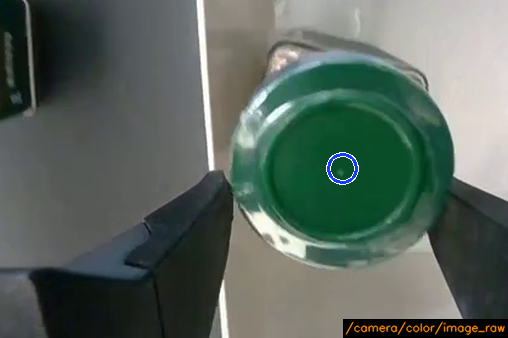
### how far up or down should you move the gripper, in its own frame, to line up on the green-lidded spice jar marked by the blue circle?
Jog 0.7 inches up.

